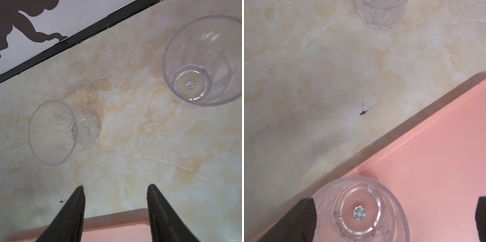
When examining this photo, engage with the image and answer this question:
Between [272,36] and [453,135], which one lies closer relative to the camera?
[453,135]

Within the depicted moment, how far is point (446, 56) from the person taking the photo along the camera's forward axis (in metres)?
0.266

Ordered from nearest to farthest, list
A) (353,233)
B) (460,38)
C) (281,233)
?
(281,233)
(353,233)
(460,38)

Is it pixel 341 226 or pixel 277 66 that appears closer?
pixel 341 226

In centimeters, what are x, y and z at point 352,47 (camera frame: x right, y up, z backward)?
(-1.5, 9.3, -27.6)

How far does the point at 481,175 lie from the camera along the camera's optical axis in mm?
244

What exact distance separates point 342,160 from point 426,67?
0.155 m

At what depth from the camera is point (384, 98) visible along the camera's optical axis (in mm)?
265

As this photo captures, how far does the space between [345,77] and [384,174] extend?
0.406 ft

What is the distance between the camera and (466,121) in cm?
25.1

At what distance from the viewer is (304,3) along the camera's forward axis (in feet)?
0.943

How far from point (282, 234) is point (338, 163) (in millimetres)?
177

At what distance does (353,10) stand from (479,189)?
27.6 centimetres

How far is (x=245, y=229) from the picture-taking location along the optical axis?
0.257 metres

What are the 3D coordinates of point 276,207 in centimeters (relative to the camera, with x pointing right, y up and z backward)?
(-9.4, -8.6, -25.7)

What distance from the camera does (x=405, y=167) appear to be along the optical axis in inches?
9.86

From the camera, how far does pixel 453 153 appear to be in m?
0.248

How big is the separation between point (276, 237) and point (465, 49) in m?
0.285

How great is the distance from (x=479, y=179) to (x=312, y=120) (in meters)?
0.215

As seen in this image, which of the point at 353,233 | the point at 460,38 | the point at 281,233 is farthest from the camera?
the point at 460,38

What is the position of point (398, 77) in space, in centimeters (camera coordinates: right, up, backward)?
(4.7, 5.4, -26.7)

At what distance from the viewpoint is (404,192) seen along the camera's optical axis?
24.8 centimetres

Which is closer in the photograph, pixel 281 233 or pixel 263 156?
pixel 281 233
